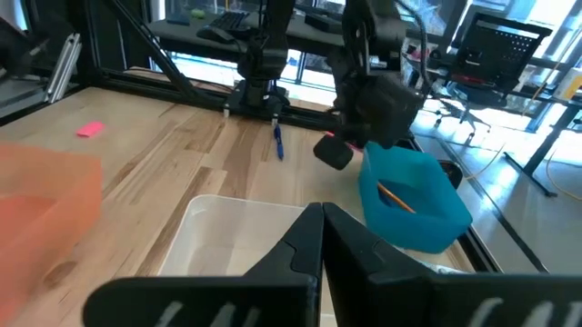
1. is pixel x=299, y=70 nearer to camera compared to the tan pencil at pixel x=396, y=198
no
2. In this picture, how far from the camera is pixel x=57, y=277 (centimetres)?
27.8 cm
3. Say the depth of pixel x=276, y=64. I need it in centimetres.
59.7 cm
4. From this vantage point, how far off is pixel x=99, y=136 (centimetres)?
49.0 cm
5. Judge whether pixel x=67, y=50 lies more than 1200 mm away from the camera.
no
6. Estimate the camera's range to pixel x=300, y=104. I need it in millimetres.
780 mm
